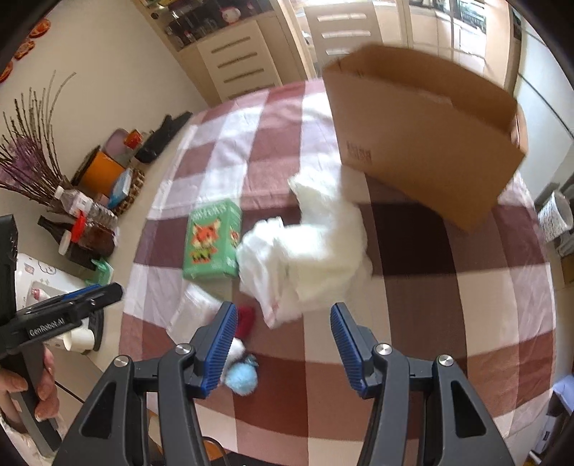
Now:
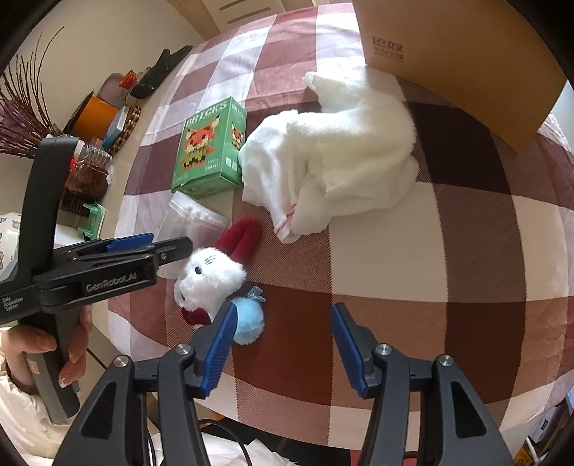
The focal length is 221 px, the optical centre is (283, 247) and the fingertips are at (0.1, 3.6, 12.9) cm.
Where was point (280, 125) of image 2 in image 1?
[268, 237]
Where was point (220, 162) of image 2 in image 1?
[223, 263]
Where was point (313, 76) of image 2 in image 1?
[296, 183]
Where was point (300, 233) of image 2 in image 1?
[282, 320]
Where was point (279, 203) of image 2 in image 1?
[267, 300]
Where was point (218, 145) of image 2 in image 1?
[220, 247]
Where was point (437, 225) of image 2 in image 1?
[386, 311]
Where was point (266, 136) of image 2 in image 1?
[257, 245]
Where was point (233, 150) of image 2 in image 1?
[232, 249]
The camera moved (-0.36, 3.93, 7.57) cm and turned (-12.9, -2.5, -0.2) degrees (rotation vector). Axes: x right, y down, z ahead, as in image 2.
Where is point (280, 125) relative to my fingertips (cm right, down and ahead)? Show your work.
In image 1: (268, 237)
Lens distortion: too large to triangulate
Depth by eye ~ 17.3 cm
Right of the camera ~ -0.2 cm
Down from the camera ~ -10.7 cm
Offset = (right, down, depth) - fingertips = (-0.2, -10.7, 17.3) - (0.1, 3.6, 12.9) = (-0.3, -14.3, 4.4) cm
Between the fingers? no
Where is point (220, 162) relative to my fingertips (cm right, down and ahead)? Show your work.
In image 1: (223, 263)
Lens distortion: too large to triangulate
Depth by eye ~ 19.5 cm
Right of the camera ~ -6.0 cm
Down from the camera ~ -8.1 cm
Offset = (right, down, depth) - fingertips = (-6.0, -8.1, 19.5) - (0.1, 3.6, 12.9) = (-6.1, -11.7, 6.6) cm
Between the fingers? no
